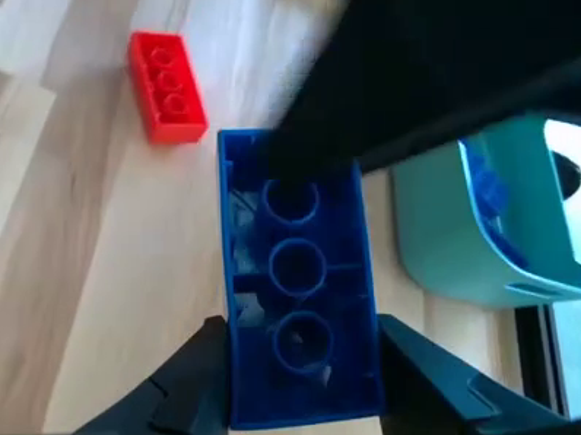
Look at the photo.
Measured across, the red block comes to 3.6cm.
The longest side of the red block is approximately 6.9cm.
